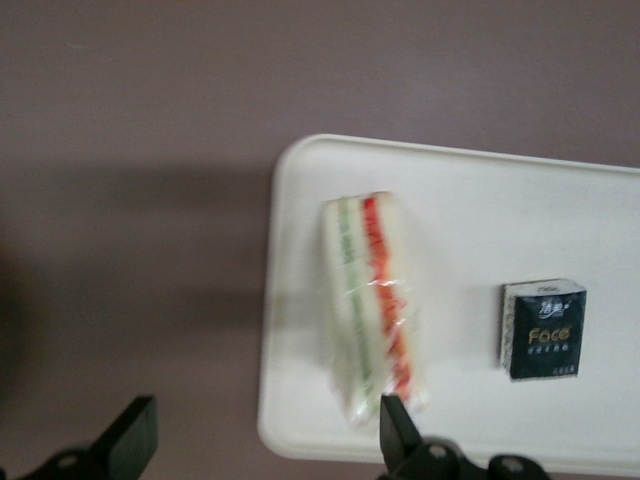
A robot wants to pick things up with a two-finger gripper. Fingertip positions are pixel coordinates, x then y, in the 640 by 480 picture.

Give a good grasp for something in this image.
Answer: [[491, 332], [585, 326]]

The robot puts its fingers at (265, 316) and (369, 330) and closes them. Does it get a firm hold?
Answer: No

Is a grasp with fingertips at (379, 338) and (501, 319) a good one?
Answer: No

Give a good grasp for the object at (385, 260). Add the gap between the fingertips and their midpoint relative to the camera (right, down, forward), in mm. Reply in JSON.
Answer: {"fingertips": [[316, 308], [421, 294]], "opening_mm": 74, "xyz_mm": [32, 39, 269]}

